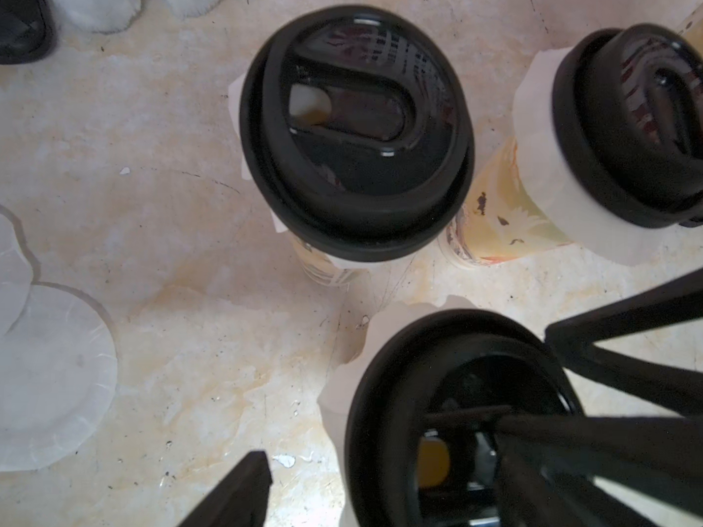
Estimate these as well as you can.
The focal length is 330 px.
[request] Side of the black lid seen at (456, 376) with respect to the end effector: left or right?
[reply] Right.
[request] fingertips to the black lid seen at (456, 376), forward component along the gripper's axis only in inches?
[reply] Approx. 0.7 inches.
